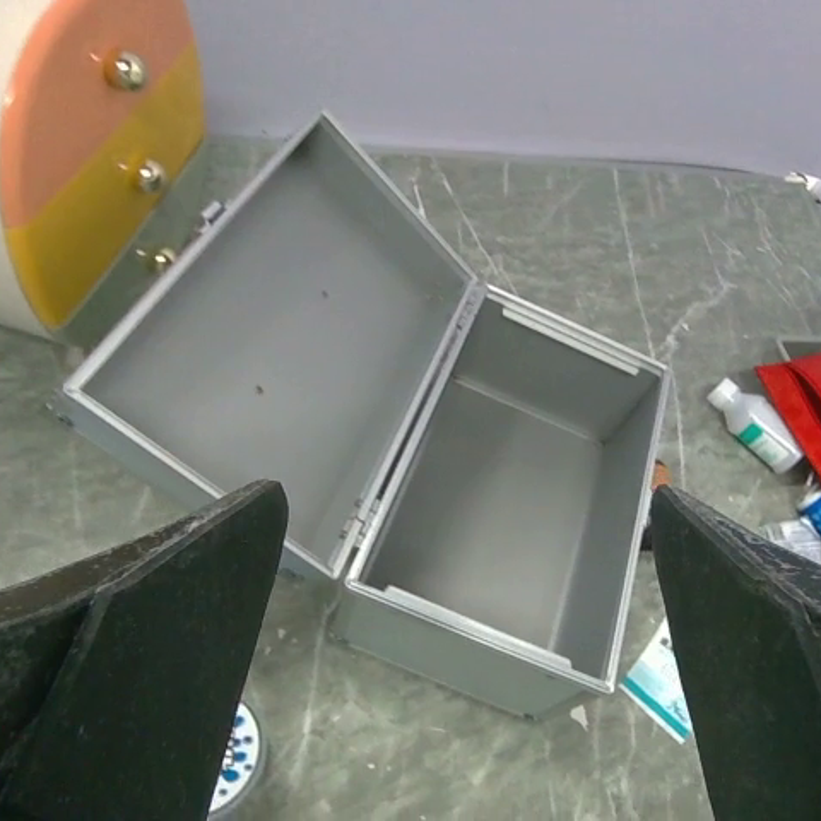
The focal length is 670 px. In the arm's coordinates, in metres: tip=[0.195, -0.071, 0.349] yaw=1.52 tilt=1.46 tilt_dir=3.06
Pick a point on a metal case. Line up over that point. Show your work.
Metal case: at (457, 440)
Spot straight below the gripper: (331, 730)
Gap right in the picture: about 0.072 m
Gap up in the picture: about 0.227 m
Picture right, in the arm's axes = (cos(yaw), sin(yaw)) = (cos(1.52), sin(1.52)) = (0.051, 0.999)
Picture up, in the arm's axes = (-sin(yaw), cos(yaw)) = (-0.999, 0.051)
Move = gap right * picture right + gap up * picture up = 0.072 * (0.051, 0.999) + 0.227 * (-0.999, 0.051) = (-0.223, 0.084) m
New position = tip + move = (0.195, -0.071) + (-0.223, 0.084) = (-0.028, 0.013) m
Distance to move = sqrt((-0.223)^2 + 0.084^2) = 0.238 m
Lined up to begin with (within 0.02 m)? 0.238 >= 0.02, so no
